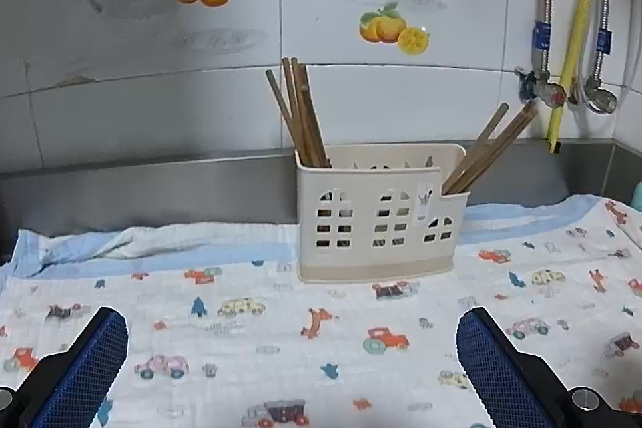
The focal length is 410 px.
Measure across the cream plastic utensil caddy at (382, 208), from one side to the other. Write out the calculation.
Real size ~ 15.6 cm
Edge pixels: (381, 144), (385, 279)
Apparent size = sqrt((385 - 381)**2 + (279 - 144)**2) = 135 px
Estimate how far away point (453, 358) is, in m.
0.352
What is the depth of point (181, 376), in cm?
33.9
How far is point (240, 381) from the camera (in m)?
0.336
